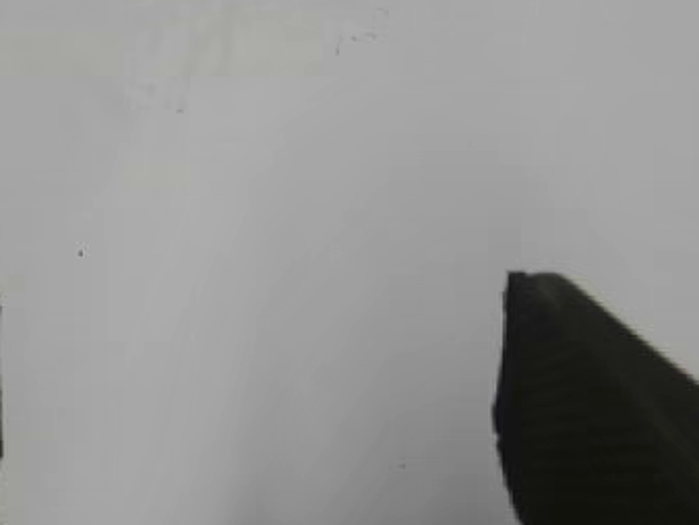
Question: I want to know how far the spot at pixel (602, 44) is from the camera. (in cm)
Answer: 45 cm.

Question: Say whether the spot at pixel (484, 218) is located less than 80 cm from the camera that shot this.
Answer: Yes.

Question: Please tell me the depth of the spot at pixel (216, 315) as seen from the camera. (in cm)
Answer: 37 cm.

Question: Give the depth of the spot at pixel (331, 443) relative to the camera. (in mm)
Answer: 355 mm.

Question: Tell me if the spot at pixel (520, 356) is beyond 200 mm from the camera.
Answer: No.

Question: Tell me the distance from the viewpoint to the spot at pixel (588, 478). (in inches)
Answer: 4 in.

